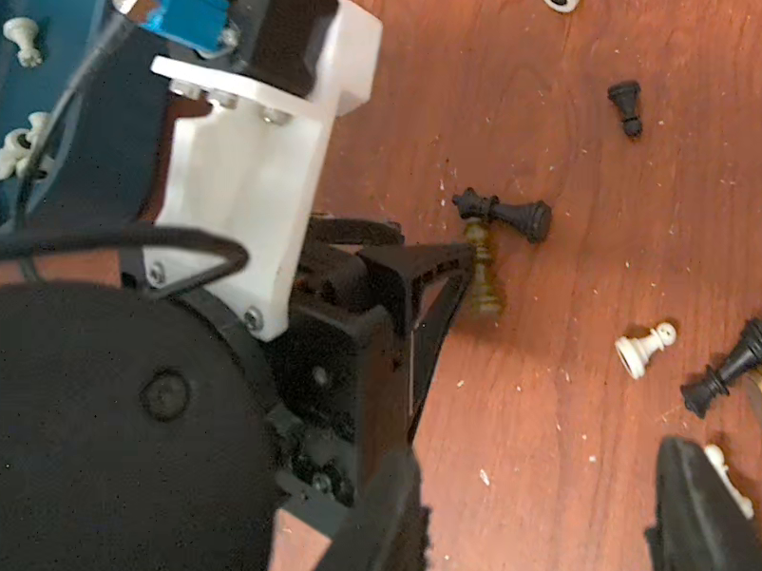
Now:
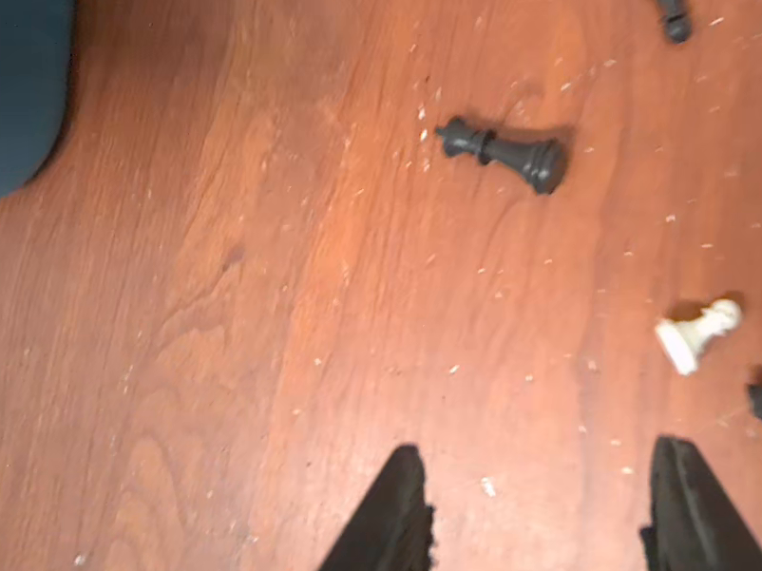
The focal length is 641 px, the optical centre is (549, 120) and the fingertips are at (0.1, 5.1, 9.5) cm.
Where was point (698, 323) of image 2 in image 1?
[646, 340]
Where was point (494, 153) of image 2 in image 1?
[498, 212]
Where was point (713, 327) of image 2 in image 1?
[657, 343]
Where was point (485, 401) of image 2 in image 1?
[484, 408]
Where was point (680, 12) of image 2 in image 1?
[635, 116]
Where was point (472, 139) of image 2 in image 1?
[482, 202]
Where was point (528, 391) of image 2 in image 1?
[518, 399]
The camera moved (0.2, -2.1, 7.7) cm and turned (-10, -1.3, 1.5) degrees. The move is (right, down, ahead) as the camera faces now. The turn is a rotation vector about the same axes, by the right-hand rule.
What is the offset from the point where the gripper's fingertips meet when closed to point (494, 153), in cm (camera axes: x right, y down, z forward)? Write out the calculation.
In image 1: (498, 212)
Lens distortion: small, but non-square pixels can throw off triangulation
Depth by eye ~ 21.4 cm
Right of the camera = (x - centre x) * depth / focal length = (494 - 549) * 21.4 / 641 = -1.8 cm
Down from the camera = (y - centre y) * depth / focal length = (153 - 120) * 21.4 / 641 = 1.1 cm
Offset = (right, down, depth) - fingertips = (-1.8, 1.1, 21.4) - (0.1, 5.1, 9.5) = (-1.9, -4.0, 11.9) cm
Between the fingers? no
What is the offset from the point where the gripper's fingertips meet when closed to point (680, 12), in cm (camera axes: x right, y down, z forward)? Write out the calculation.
In image 1: (635, 116)
Lens distortion: small
With the camera's turn undone = (635, 116) rotated by (10, 1.3, -1.5) degrees = (650, 0)
Parallax in x = 650 - 680 = -30 px
Pixels from centre = 650 - 549 = 101 px
Depth = (focal length * move right - pixels from centre * move ahead) / parallax = (641 * 0.2 - 101 * 7.7) / (-30) = (128.2 - 777.7) / (-30) = -649.5 / (-30) = 21.6 cm
Right of the camera ~ 4.4 cm
Down from the camera ~ -3.4 cm
Offset = (right, down, depth) - fingertips = (4.4, -3.4, 21.6) - (0.1, 5.1, 9.5) = (4.3, -8.5, 12.1) cm
Between the fingers? no
